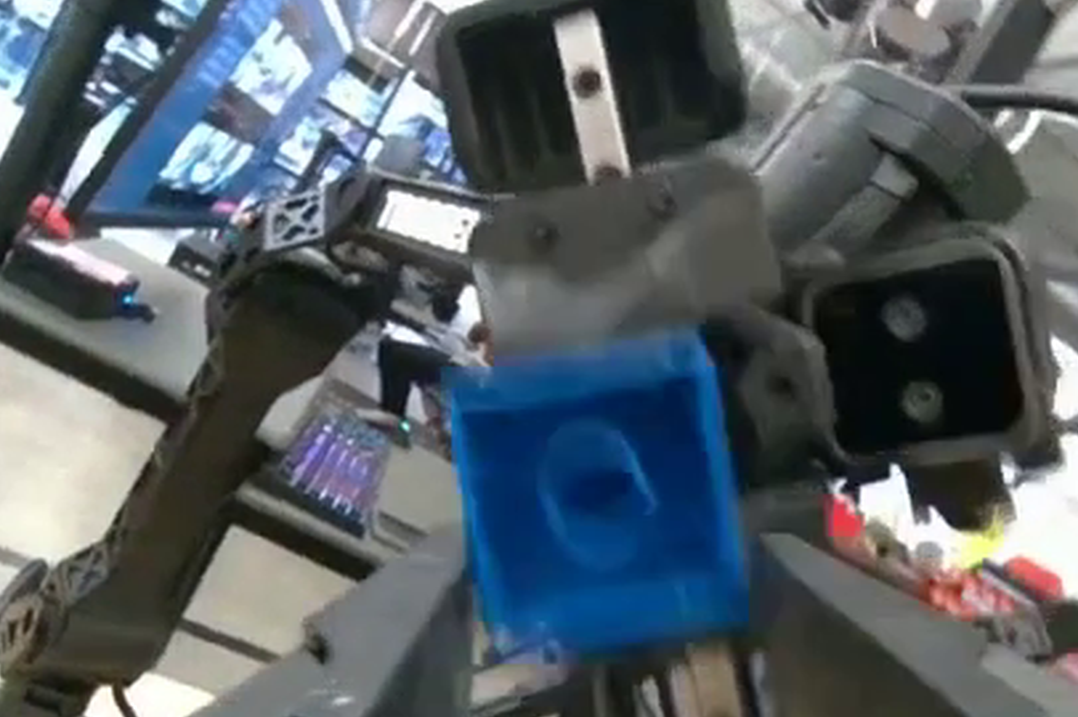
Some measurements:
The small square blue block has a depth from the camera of 104 millimetres.
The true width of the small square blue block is 32 millimetres.
